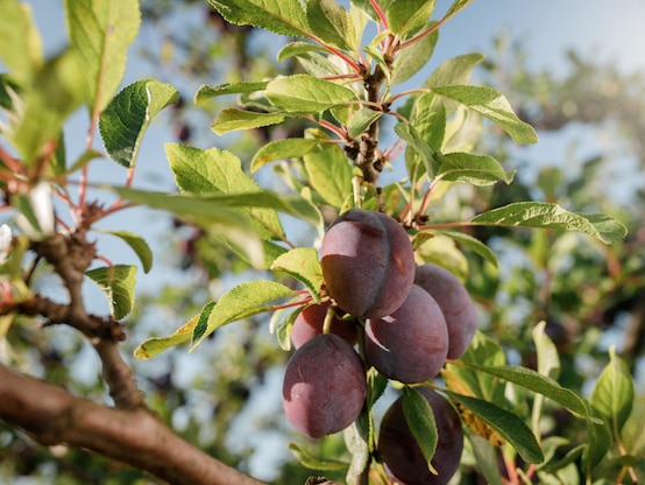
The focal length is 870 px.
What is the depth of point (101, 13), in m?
0.280
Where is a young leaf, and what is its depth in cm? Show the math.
Pixel: (552, 219)
Opposite edges: (473, 218), (625, 230)
Apparent span = √((625 - 473)² + (230 - 218)²) = 152 px
Actual span ≈ 6.2 cm
Depth = focal length × actual span / apparent span = 870 × 6.2 / 152 = 35.5 cm
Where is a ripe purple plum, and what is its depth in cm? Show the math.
Pixel: (367, 262)
Opposite edges: (355, 209), (378, 316)
Apparent span = √((378 - 355)² + (316 - 209)²) = 109 px
Actual span ≈ 4.3 cm
Depth = focal length × actual span / apparent span = 870 × 4.3 / 109 = 34.3 cm
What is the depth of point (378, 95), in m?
0.382
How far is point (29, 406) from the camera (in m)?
0.248
